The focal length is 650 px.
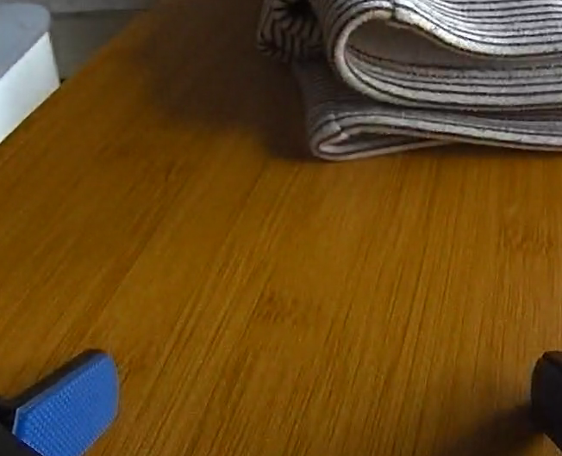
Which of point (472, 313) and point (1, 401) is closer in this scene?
point (1, 401)

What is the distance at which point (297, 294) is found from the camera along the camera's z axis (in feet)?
0.585

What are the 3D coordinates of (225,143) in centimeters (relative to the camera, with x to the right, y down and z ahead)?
(-2.0, -3.1, 23.5)

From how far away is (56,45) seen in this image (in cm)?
116.2

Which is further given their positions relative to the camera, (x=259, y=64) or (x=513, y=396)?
(x=259, y=64)

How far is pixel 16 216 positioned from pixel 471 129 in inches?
6.23

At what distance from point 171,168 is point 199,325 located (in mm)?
73

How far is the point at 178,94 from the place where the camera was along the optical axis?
0.860 ft

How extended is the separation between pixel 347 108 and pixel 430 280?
0.066 m

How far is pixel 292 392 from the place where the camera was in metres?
0.155

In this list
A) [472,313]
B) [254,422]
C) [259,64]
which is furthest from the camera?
[259,64]

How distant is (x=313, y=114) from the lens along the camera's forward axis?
0.218m

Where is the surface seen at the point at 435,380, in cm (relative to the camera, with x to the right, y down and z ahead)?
(3.8, 3.8, 15.5)

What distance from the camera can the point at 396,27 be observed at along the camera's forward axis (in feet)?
0.617

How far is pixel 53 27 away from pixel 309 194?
108.4 centimetres

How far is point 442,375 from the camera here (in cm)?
15.6

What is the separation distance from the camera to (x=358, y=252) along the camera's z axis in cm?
19.0

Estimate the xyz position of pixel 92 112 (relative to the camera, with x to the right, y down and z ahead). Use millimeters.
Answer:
(-78, -47, 256)

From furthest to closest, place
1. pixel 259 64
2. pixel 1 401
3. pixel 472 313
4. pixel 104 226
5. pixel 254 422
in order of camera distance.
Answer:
pixel 259 64 > pixel 104 226 > pixel 472 313 > pixel 254 422 > pixel 1 401

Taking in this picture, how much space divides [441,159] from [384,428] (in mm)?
110

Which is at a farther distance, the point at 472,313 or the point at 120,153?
the point at 120,153

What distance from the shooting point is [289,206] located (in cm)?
20.6
